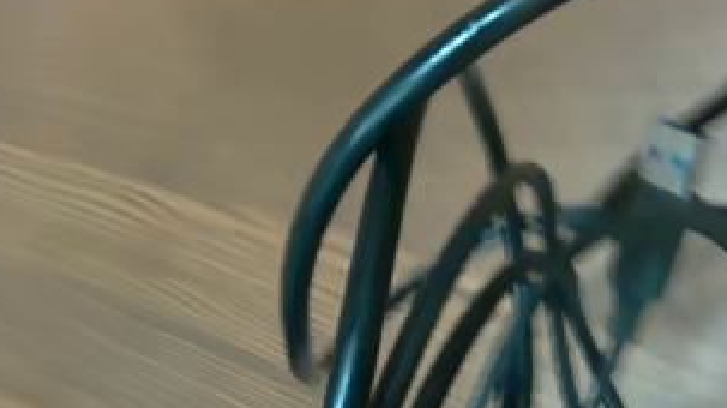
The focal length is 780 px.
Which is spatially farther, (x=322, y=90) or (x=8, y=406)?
(x=8, y=406)

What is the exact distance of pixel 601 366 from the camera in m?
0.31

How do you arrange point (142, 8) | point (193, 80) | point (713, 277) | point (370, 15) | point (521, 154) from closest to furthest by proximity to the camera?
point (713, 277) < point (521, 154) < point (370, 15) < point (193, 80) < point (142, 8)

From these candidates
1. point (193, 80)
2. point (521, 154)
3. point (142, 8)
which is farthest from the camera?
point (142, 8)

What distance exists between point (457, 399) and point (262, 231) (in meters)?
0.14

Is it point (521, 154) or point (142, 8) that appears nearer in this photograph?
point (521, 154)

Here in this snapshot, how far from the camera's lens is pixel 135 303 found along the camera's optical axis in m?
0.45

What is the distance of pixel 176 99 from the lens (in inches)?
18.24

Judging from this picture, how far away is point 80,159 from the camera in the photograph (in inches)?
19.68

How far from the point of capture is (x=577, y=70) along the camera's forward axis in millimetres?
341

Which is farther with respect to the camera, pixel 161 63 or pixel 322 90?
pixel 161 63

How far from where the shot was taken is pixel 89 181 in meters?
0.49

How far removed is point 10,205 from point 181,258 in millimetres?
167

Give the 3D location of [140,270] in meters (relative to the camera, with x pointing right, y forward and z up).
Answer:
(-0.132, 0.455, -0.040)

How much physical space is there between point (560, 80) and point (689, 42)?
5.3 cm

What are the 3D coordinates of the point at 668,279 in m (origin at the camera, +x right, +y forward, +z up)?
(0.119, 0.306, -0.030)

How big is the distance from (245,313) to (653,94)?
22.4 cm

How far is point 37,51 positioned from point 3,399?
239 millimetres

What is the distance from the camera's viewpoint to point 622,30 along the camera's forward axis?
335 millimetres

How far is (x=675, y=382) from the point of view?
0.30 metres

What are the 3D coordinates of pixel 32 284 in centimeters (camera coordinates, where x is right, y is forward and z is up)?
(-21.9, 50.4, -5.3)

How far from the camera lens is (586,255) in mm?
325

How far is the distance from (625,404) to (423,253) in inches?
4.36
